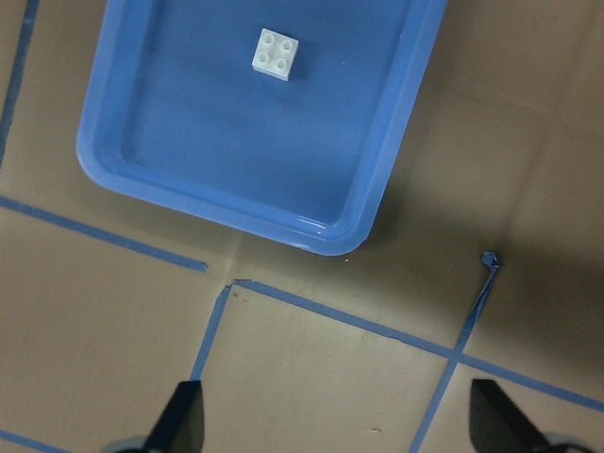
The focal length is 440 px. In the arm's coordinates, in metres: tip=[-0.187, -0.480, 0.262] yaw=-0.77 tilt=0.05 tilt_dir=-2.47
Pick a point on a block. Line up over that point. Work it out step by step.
Block: pixel (276, 49)
Where the gripper would land: (320, 252)
Error right in the picture ≈ -0.036 m
Error up in the picture ≈ 0.175 m
Picture right, in the arm's axes = (cos(yaw), sin(yaw)) = (cos(-0.77), sin(-0.77)) = (0.718, -0.696)
Picture up, in the arm's axes = (-sin(yaw), cos(yaw)) = (0.696, 0.718)
Move = error right × picture right + error up × picture up = -0.036 × (0.718, -0.696) + 0.175 × (0.696, 0.718) = (0.096, 0.151) m
Target = tip + move = (-0.187, -0.480) + (0.096, 0.151) = (-0.091, -0.329) m
Distance to move = √(0.096² + 0.151²) = 0.179 m
Lined up already (within 0.02 m)? 0.179 ≥ 0.02, so no
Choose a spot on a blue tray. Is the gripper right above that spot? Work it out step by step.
Blue tray: pixel (198, 134)
Where the gripper would land: (320, 252)
Error right in the picture ≈ -0.110 m
Error up in the picture ≈ 0.105 m
Picture right, in the arm's axes = (cos(yaw), sin(yaw)) = (cos(-0.77), sin(-0.77)) = (0.718, -0.696)
Picture up, in the arm's axes = (-sin(yaw), cos(yaw)) = (0.696, 0.718)
Move = error right × picture right + error up × picture up = -0.110 × (0.718, -0.696) + 0.105 × (0.696, 0.718) = (-0.006, 0.152) m
Target = tip + move = (-0.187, -0.480) + (-0.006, 0.152) = (-0.193, -0.328) m
Distance to move = √((-0.006)² + 0.152²) = 0.152 m
Lined up (within 0.02 m)? 0.152 ≥ 0.02, so no
